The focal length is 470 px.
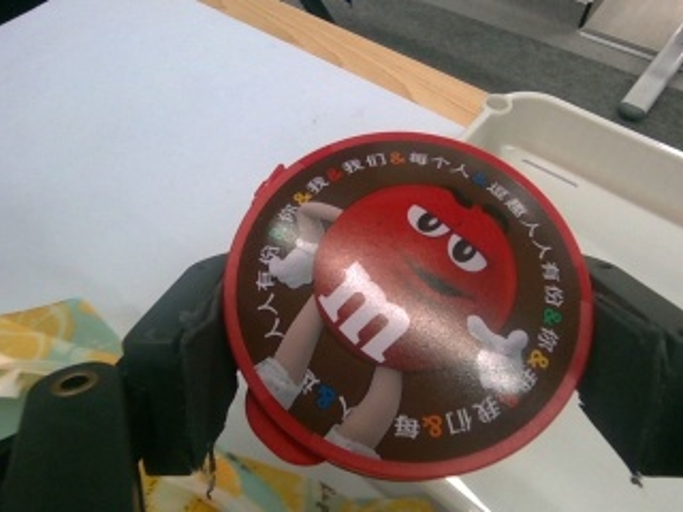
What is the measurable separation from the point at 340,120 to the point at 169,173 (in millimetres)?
114

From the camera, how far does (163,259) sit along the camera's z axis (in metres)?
0.257

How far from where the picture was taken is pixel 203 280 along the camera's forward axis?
0.086m

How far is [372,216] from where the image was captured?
0.087 meters

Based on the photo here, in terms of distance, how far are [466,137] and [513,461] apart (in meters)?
0.158

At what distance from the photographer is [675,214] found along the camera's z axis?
24.4cm

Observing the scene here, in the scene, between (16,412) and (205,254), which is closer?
(16,412)

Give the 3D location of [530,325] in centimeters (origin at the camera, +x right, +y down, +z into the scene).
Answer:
(3.3, 1.2, 7.9)

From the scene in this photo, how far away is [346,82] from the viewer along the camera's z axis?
12.92 inches

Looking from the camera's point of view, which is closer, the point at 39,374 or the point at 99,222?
the point at 39,374

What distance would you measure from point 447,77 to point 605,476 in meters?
0.287

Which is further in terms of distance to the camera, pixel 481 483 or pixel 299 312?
pixel 481 483

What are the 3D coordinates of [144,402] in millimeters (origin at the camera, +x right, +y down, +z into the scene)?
(-28, 21, 67)

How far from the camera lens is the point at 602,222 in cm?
24.9

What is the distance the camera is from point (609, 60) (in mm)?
1369

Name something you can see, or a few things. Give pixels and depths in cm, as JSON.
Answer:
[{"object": "printed cartoon lid", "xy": [404, 306], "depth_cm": 8.0}]

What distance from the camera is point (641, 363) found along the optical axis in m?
0.069

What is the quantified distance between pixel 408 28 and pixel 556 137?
4.643 feet
